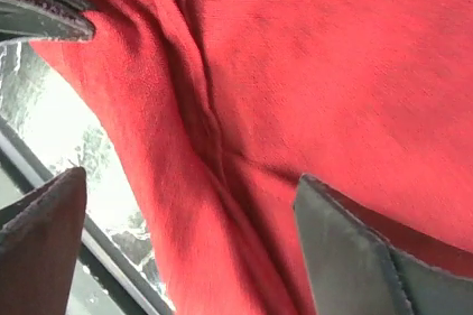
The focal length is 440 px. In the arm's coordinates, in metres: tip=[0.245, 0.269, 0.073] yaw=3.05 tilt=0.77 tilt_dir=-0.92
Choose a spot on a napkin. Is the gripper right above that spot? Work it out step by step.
Napkin: pixel (365, 19)
Spot straight below the gripper: (263, 128)
Gap right in the picture: about 0.040 m
Gap up in the picture: about 0.051 m
Picture right, in the arm's axes = (cos(yaw), sin(yaw)) = (cos(3.05), sin(3.05)) = (-0.996, 0.091)
Picture up, in the arm's axes = (-sin(yaw), cos(yaw)) = (-0.091, -0.996)
Move = gap right * picture right + gap up * picture up = 0.040 * (-0.996, 0.091) + 0.051 * (-0.091, -0.996) = (-0.044, -0.047) m
Target = tip + move = (0.245, 0.269) + (-0.044, -0.047) = (0.201, 0.222) m
Length of the move = sqrt((-0.044)^2 + (-0.047)^2) = 0.064 m
Lined up (within 0.02 m)? 0.064 >= 0.02, so no
